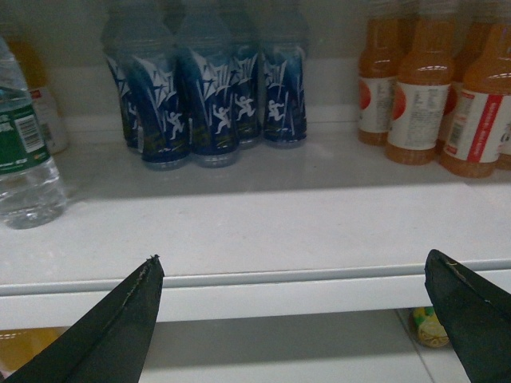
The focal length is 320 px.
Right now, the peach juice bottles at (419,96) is 36.8cm from the gripper tips.
